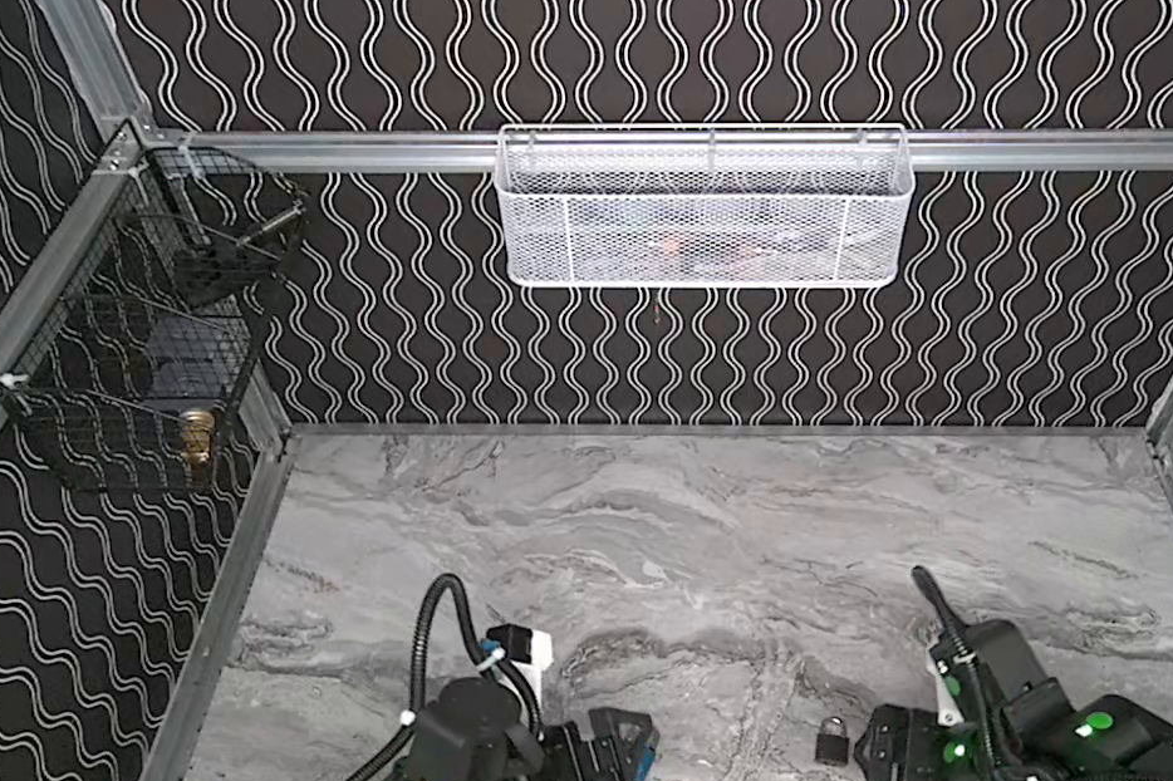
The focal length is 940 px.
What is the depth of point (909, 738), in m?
0.749
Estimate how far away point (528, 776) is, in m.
0.695
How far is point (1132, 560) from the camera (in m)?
1.097
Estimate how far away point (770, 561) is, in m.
1.093
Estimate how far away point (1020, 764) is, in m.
0.616
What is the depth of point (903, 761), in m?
0.744
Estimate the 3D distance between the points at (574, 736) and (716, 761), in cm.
27.1
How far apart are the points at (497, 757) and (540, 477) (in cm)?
59.5
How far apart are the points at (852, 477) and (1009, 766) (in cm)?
59.2
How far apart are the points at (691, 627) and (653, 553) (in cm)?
11.0
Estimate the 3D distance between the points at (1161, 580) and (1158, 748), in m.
0.578
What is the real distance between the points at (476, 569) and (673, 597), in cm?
23.0
